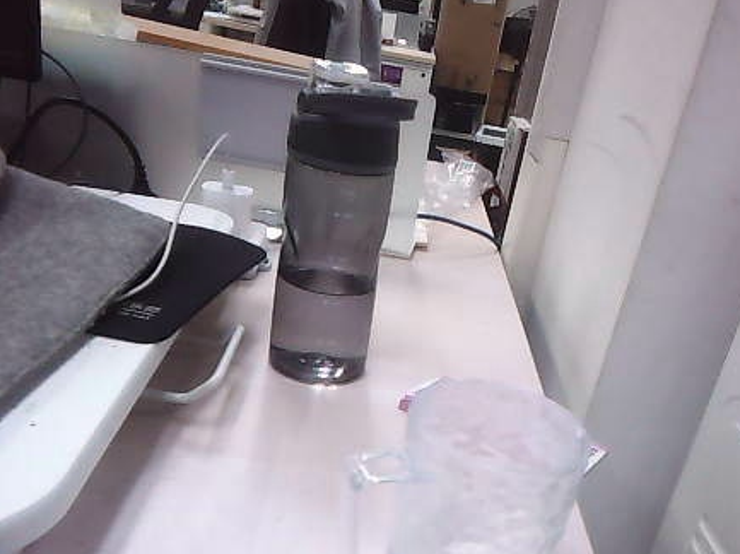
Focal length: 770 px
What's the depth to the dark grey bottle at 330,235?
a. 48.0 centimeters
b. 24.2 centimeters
a
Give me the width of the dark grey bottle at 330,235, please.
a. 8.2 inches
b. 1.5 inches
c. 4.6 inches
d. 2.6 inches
d
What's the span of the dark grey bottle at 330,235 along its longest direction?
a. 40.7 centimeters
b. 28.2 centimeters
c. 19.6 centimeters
c
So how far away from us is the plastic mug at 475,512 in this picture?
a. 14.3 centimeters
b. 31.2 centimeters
b
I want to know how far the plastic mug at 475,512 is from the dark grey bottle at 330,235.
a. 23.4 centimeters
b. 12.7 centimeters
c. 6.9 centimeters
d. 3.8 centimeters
a
